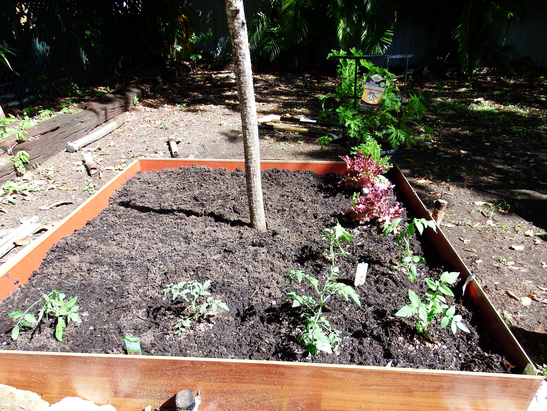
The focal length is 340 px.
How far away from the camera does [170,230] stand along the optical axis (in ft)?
9.32

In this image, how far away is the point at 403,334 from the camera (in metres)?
1.92

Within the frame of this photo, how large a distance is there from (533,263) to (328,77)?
299 inches

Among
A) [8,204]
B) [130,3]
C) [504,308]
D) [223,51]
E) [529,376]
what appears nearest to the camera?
[529,376]

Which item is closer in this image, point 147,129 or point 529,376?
point 529,376

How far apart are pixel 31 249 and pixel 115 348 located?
1114mm

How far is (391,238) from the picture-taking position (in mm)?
2723

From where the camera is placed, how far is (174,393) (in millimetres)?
1686

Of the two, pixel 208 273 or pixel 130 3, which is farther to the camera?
pixel 130 3

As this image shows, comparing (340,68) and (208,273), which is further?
(340,68)

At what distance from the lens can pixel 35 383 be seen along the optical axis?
172 centimetres

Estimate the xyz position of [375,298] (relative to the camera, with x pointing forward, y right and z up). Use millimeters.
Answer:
(2145, 644, -587)

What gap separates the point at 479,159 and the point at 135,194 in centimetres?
447

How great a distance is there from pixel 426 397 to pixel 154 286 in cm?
167

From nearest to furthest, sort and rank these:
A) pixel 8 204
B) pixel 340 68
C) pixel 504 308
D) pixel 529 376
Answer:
pixel 529 376 < pixel 504 308 < pixel 8 204 < pixel 340 68

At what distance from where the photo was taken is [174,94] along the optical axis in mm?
7809

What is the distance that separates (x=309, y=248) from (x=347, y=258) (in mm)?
297

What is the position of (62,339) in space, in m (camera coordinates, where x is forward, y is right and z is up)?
(1.89, -1.18, -0.75)

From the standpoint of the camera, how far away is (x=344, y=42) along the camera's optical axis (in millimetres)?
8359

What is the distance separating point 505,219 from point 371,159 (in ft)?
5.14

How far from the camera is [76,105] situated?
6.23 m

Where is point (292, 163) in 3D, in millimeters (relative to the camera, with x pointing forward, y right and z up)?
(3744, 207, 465)

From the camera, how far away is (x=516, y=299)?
2518 millimetres
